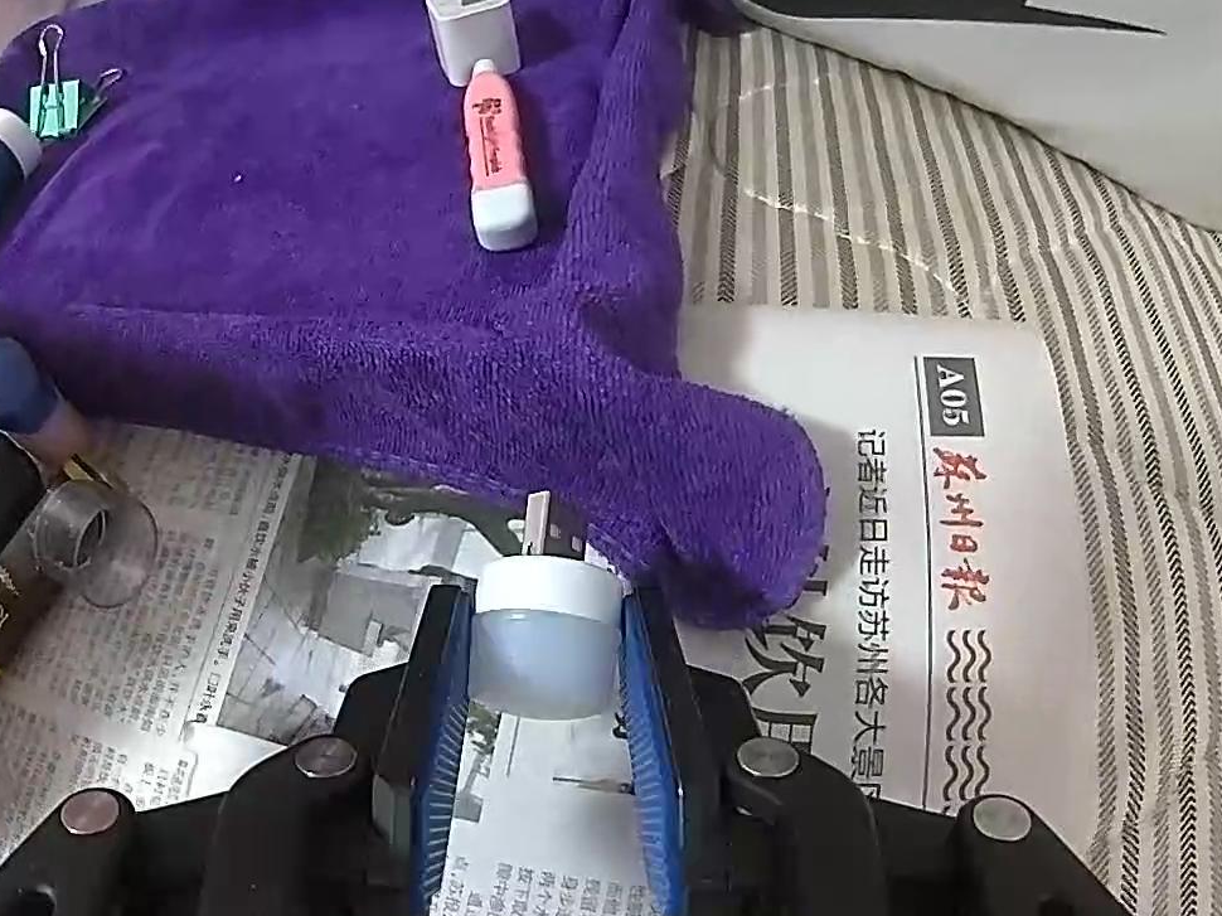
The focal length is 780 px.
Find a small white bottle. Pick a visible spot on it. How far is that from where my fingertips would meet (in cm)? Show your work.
Where the fingertips would meet: at (554, 629), depth: about 12.9 cm
Small white bottle: at (544, 640), depth: about 10.6 cm
Forward = object depth - fingertip depth = 10.6 - 12.9 = -2.3 cm
Right of the fingertips: about -0.2 cm
Down from the fingertips: about -0.5 cm
Straight-line distance = sqrt(forward^2 + right^2 + down^2) = sqrt((-2.3)^2 + (-0.2)^2 + (-0.5)^2) = 2.4 cm
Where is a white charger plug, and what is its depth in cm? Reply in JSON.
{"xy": [475, 29], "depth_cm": 23.4}
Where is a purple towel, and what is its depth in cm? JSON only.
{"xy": [305, 262], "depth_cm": 20.9}
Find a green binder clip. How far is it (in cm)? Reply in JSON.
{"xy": [66, 105], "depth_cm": 28.0}
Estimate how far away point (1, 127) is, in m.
0.248
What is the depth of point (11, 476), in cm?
17.6
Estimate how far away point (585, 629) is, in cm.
10.6
